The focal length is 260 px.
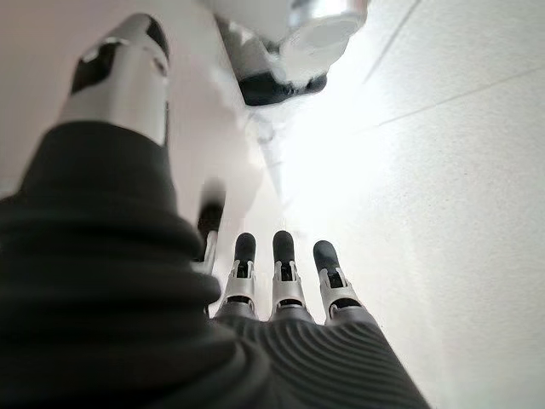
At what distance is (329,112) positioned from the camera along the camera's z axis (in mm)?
564

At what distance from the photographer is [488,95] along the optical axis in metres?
0.534

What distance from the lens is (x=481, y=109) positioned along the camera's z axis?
540 millimetres

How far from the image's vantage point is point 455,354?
0.652 metres

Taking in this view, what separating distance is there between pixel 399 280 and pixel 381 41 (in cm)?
51.4

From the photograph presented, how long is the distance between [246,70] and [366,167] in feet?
1.061

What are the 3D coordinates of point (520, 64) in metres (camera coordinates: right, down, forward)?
(0.503, -0.236, 0.517)

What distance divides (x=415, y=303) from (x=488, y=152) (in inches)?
14.30

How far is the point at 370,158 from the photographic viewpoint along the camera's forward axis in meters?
0.579

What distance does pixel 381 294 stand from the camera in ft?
2.074

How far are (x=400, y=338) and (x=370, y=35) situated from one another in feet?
2.209

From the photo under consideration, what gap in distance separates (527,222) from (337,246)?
39.4 centimetres

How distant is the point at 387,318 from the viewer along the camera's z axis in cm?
64.2

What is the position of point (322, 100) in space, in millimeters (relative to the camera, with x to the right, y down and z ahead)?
(141, -185, 560)

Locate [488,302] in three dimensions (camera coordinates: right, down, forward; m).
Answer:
(0.533, 0.260, 0.626)

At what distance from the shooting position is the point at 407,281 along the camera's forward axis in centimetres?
62.5

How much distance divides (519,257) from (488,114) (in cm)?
32.6

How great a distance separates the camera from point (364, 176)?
58.7cm
